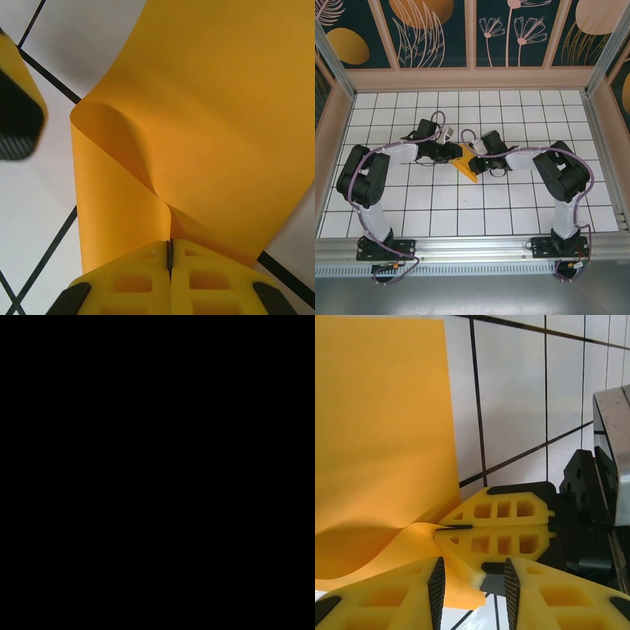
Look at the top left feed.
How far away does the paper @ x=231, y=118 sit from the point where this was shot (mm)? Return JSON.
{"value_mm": 92}
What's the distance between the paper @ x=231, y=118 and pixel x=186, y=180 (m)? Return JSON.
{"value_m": 0.028}
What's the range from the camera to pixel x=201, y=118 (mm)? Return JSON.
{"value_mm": 98}
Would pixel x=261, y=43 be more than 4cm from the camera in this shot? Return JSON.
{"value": true}
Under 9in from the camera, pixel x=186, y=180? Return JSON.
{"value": true}
